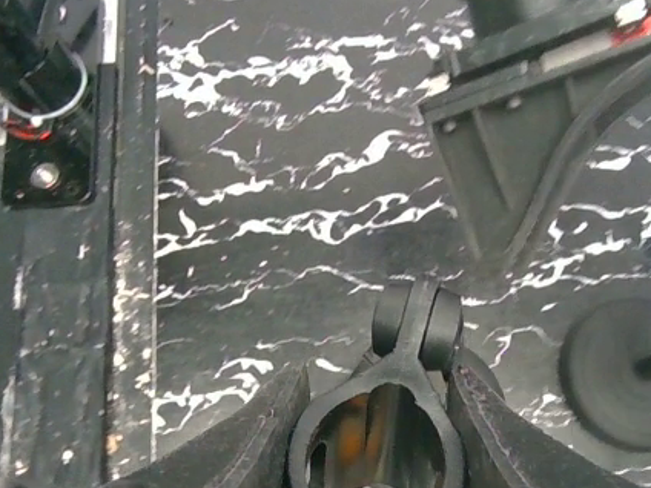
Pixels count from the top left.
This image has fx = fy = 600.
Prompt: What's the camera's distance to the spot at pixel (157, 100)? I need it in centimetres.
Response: 51.7 centimetres

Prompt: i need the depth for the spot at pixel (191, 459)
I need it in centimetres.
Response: 8.7 centimetres

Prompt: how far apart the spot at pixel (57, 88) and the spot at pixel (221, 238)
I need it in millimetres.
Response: 165 millimetres

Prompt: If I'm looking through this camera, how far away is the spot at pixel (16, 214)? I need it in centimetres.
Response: 49.0 centimetres

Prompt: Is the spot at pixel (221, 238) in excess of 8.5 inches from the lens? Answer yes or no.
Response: yes

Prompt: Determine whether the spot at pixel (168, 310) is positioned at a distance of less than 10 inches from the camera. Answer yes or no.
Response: no

